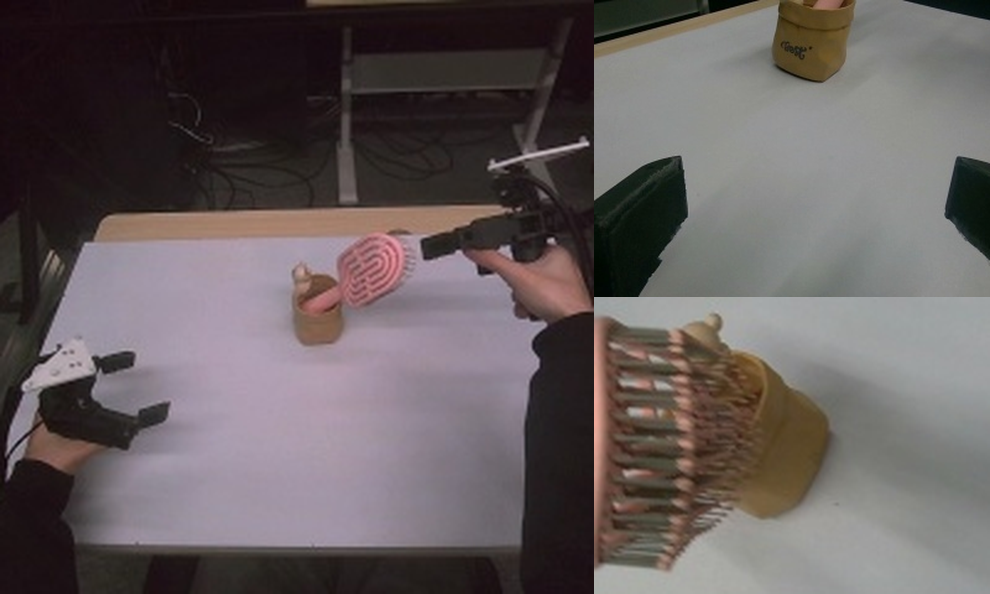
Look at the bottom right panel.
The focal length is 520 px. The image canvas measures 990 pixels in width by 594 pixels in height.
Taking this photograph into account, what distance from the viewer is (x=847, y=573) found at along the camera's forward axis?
28.8 centimetres

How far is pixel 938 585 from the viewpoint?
0.267m

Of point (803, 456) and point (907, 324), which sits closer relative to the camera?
point (803, 456)

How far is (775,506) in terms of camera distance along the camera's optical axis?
11.99 inches

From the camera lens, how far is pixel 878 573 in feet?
0.923

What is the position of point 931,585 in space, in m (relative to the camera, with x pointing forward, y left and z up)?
(0.268, -0.070, -0.071)

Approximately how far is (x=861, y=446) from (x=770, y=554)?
0.277 feet

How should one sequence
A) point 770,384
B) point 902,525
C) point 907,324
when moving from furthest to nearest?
1. point 907,324
2. point 902,525
3. point 770,384

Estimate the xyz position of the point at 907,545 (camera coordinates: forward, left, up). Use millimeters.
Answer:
(282, -61, -53)

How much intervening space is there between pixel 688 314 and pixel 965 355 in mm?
231

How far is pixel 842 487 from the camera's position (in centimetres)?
31.1

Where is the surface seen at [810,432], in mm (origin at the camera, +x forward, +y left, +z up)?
(300, -10, 7)

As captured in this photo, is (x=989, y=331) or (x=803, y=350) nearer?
(x=989, y=331)

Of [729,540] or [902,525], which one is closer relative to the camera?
[902,525]

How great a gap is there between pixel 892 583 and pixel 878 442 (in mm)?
83

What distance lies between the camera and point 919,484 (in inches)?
11.54

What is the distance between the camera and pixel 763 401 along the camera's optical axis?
0.259 m

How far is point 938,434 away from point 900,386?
41 millimetres

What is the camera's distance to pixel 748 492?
11.14 inches

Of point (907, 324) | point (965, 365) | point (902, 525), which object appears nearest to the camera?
point (902, 525)

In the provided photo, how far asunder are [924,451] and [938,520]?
0.041 m

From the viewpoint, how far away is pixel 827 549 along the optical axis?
298mm

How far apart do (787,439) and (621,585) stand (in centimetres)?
16.5
